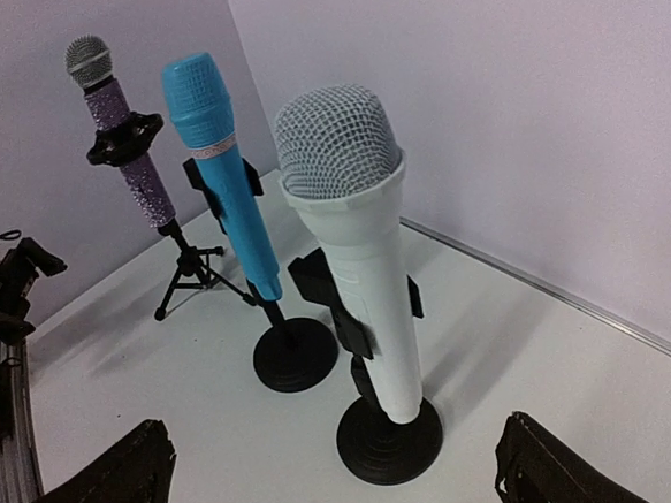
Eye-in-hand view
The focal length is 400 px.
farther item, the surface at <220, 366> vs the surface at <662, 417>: The surface at <220, 366>
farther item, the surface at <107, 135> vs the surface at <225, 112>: The surface at <107, 135>
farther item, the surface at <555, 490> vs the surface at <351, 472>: The surface at <351, 472>
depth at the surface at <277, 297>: 377 mm
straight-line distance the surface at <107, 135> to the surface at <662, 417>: 666 mm
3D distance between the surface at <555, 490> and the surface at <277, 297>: 328 mm
